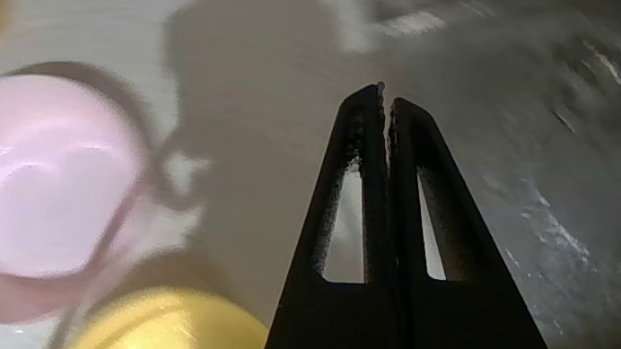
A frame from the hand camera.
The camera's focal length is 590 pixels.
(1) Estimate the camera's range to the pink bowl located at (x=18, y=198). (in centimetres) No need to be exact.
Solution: Roughly 33 centimeters.
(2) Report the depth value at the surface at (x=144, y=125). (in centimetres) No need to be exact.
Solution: Its depth is about 34 centimeters.
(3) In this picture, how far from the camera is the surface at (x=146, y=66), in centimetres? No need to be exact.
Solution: Estimated at 35 centimeters.
